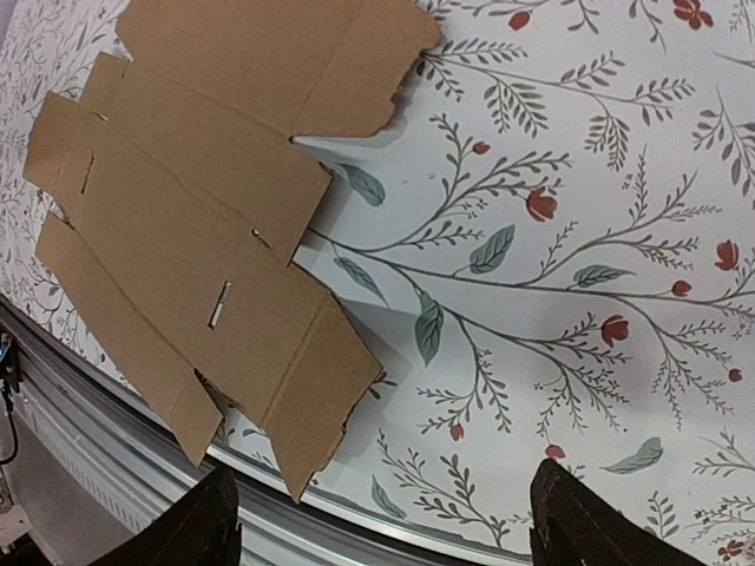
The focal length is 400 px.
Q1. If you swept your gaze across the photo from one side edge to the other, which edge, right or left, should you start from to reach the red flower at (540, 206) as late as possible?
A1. left

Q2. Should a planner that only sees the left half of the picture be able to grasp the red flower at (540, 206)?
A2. no

